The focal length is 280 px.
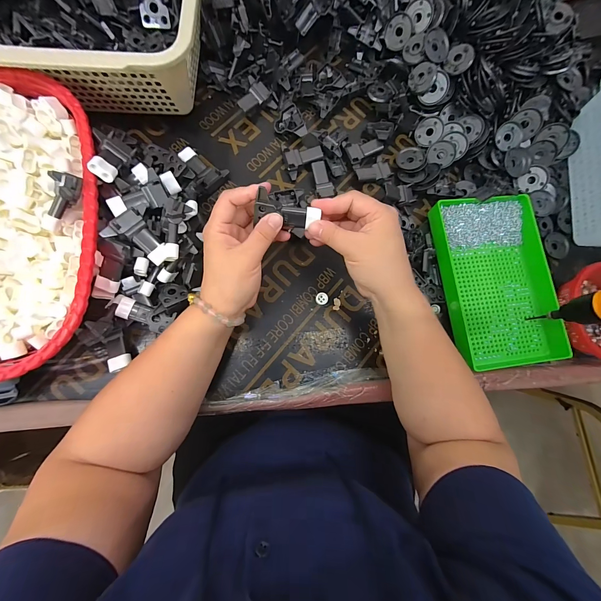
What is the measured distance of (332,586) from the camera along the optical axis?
0.19 m

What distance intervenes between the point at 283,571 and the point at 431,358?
0.23 metres

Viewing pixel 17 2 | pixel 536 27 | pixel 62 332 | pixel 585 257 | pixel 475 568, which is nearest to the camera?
pixel 475 568

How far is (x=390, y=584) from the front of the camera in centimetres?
18.6

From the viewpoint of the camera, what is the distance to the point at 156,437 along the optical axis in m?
0.29

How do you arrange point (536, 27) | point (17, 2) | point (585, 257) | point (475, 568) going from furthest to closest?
point (585, 257) > point (536, 27) > point (17, 2) > point (475, 568)

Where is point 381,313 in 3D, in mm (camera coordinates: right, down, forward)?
(91, 14, 321)

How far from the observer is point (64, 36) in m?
0.34

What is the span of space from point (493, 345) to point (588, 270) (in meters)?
0.17

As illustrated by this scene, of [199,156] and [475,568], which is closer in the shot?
[475,568]

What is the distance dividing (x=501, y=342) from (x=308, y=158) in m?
0.39

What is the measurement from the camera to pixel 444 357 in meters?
0.32

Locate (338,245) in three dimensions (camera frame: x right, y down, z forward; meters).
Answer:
(0.040, -0.058, 0.296)

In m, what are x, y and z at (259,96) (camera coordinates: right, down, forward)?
(-0.063, -0.312, 0.436)

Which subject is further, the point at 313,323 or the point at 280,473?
the point at 313,323

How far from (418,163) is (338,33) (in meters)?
0.25

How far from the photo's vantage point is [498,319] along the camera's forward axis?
41.8cm

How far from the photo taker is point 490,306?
1.384ft

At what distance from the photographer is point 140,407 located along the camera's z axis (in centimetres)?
29.0

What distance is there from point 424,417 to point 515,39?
0.52 metres

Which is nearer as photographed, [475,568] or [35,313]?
[475,568]

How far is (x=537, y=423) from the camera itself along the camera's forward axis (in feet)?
3.53

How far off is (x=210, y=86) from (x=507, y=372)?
62.3 cm
